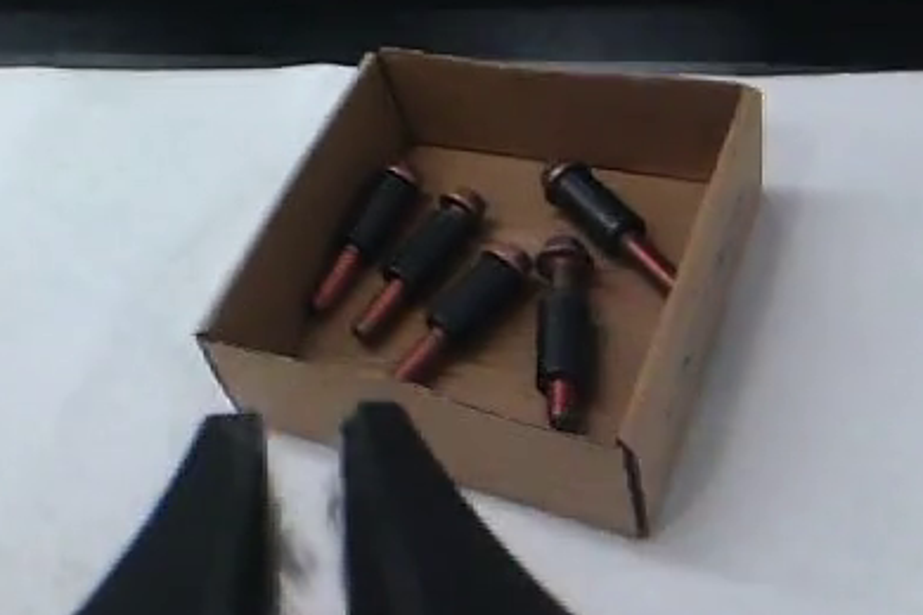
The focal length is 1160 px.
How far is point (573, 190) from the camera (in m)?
0.45
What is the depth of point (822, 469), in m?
0.35
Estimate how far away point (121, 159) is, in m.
0.59
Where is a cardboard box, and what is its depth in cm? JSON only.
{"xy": [673, 143], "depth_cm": 44.5}
